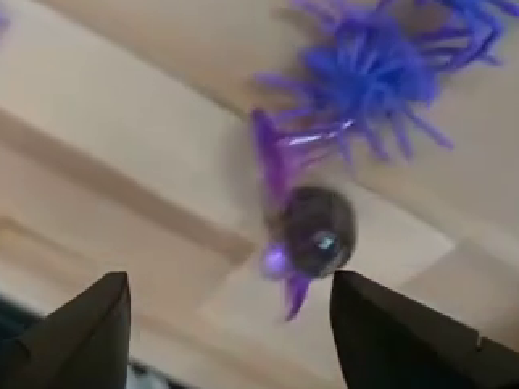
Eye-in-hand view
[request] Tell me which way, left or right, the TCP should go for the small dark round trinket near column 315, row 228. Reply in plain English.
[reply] In this image, the small dark round trinket near column 315, row 228 sits on the gripper's right.
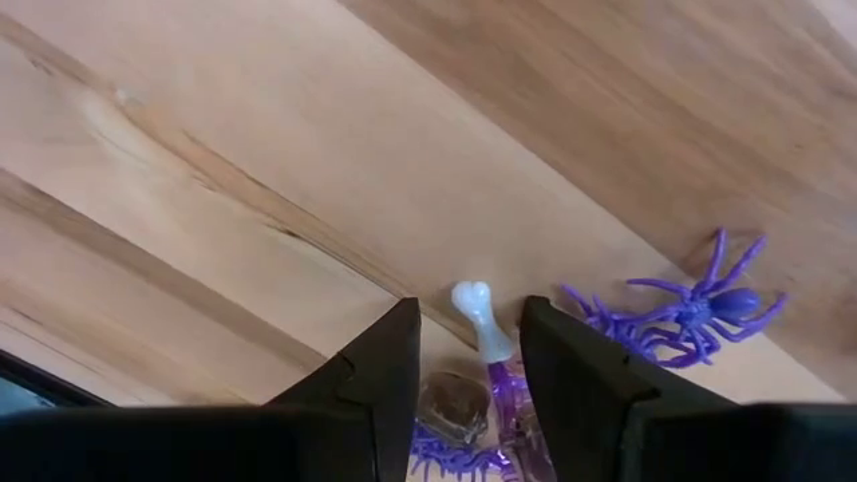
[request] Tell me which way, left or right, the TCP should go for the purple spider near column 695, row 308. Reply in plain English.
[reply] In this image, the purple spider near column 695, row 308 sits on the gripper's right.
